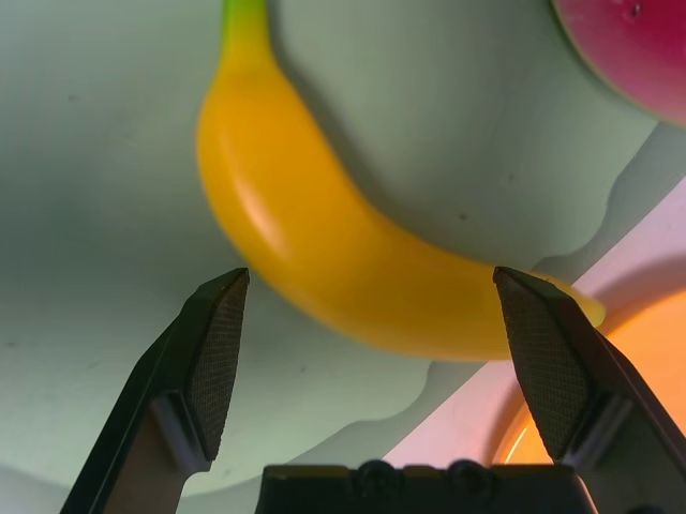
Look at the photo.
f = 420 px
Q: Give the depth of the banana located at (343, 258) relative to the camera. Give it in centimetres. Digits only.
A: 12.5
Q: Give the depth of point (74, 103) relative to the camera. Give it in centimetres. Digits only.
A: 10.3
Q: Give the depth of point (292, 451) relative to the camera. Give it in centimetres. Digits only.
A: 14.9
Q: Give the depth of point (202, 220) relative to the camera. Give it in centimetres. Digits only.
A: 12.3
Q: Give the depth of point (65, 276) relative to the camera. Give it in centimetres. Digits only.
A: 11.8
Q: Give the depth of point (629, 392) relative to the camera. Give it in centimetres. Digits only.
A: 7.5
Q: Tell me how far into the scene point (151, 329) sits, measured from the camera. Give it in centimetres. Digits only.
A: 13.0
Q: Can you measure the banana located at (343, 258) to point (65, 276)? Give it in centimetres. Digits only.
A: 7.9
